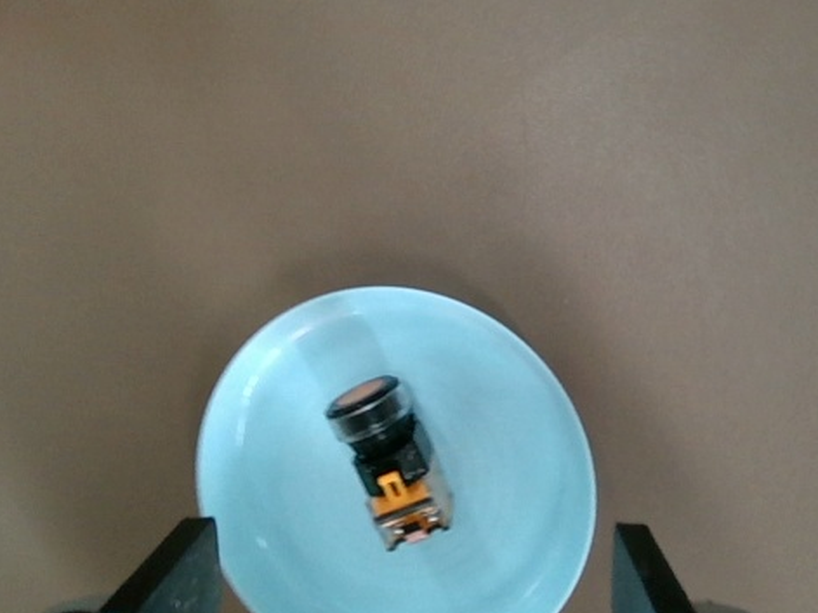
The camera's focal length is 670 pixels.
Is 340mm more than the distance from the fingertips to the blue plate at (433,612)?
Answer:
yes
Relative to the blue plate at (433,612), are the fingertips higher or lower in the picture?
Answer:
higher
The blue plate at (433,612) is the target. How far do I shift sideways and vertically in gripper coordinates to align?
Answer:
left by 3mm, down by 106mm
